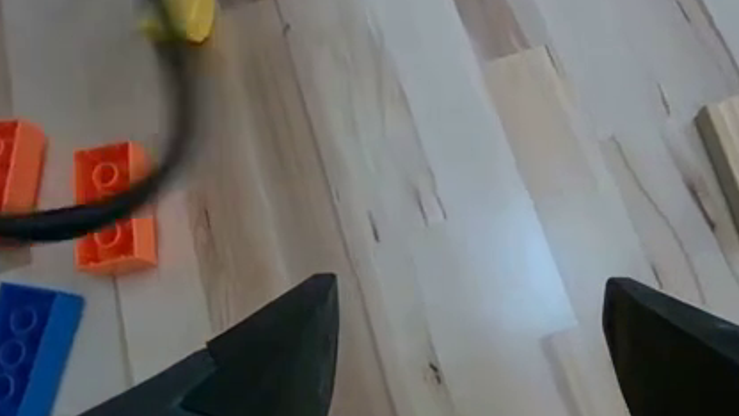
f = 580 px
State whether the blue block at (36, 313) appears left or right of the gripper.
left

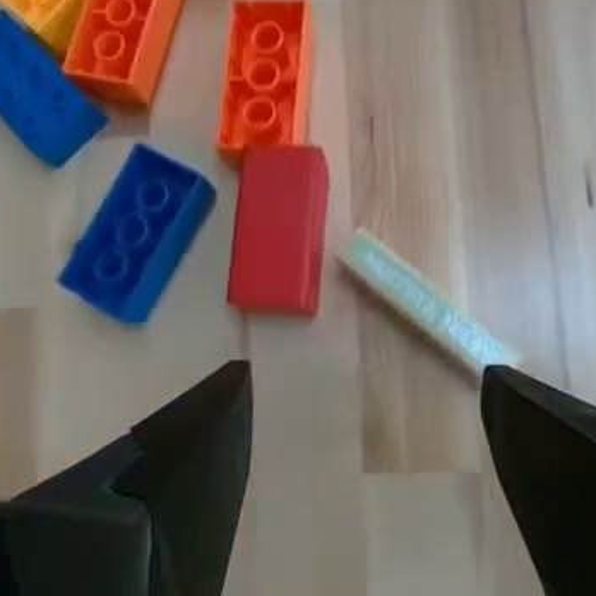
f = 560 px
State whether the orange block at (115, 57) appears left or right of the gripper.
left

